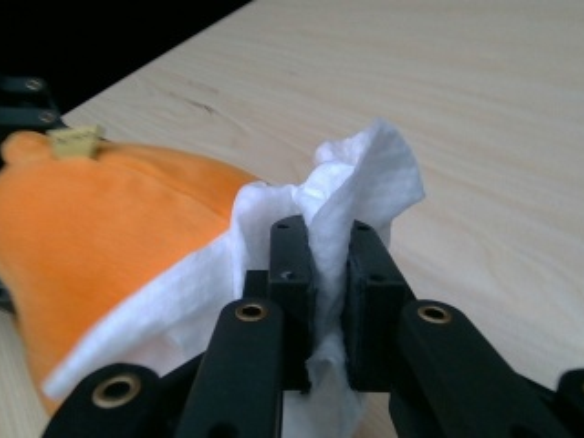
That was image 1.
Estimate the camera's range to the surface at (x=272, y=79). Around 0.384 metres.
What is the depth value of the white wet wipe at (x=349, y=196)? Around 0.093 metres.
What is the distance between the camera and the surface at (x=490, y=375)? Around 0.054 metres.
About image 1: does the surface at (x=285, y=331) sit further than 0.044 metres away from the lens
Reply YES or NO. YES.
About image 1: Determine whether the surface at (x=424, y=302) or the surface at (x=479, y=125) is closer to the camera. The surface at (x=424, y=302).
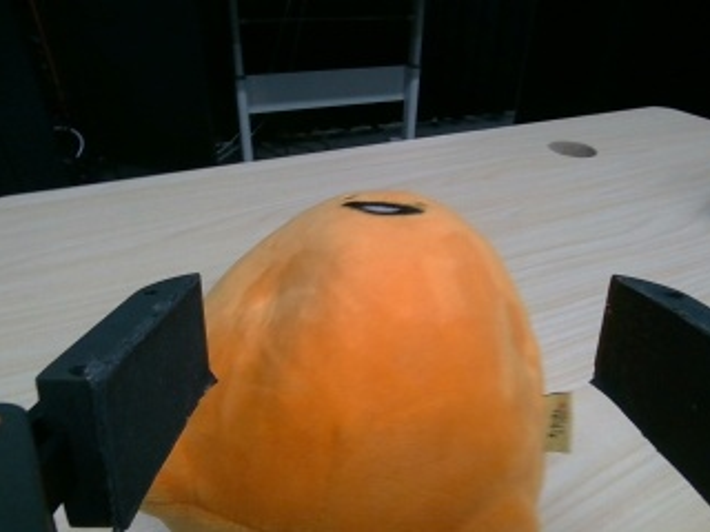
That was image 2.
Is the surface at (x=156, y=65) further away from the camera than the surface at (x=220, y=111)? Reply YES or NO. NO.
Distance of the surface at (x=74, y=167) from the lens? Around 1.568 metres.
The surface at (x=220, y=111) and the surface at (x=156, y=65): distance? Around 0.367 metres.
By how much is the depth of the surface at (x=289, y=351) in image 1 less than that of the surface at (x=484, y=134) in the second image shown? 0.464 metres.
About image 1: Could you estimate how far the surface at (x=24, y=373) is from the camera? Around 0.216 metres.
